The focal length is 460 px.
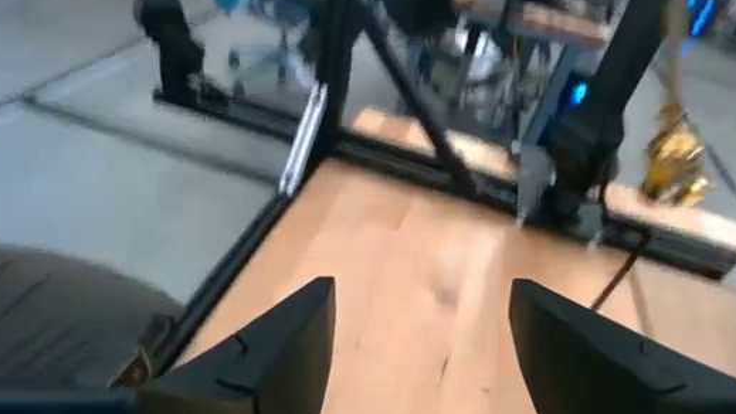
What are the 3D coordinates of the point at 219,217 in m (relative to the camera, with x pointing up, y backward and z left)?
(-0.040, -1.691, 0.539)

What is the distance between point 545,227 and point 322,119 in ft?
1.140

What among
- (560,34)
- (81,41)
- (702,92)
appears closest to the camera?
(560,34)

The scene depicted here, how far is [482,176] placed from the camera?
0.693 m

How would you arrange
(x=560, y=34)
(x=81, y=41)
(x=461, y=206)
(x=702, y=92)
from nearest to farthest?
1. (x=461, y=206)
2. (x=560, y=34)
3. (x=81, y=41)
4. (x=702, y=92)

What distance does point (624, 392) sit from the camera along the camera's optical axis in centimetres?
6.3

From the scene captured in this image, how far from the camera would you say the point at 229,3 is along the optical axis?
7.364 ft

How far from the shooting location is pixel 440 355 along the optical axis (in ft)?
1.499

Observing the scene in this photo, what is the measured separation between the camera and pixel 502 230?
0.631m

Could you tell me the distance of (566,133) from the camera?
58.7 centimetres

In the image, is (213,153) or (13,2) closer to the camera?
(213,153)

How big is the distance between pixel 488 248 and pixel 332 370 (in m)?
0.275

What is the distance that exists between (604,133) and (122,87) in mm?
2320

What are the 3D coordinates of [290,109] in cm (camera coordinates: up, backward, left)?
(15.3, -73.9, 12.3)

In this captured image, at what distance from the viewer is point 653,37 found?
19.35 inches

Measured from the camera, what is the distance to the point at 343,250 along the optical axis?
0.550 m

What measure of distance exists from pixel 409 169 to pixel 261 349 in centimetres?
61.9

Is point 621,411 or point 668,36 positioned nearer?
point 621,411

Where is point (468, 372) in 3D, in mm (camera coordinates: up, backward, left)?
(-163, -446, -100)

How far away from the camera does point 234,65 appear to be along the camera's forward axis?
262.2 centimetres

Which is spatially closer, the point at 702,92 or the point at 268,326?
the point at 268,326

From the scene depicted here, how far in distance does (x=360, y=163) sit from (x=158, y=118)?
1.750m

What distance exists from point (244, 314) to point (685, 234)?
612 mm
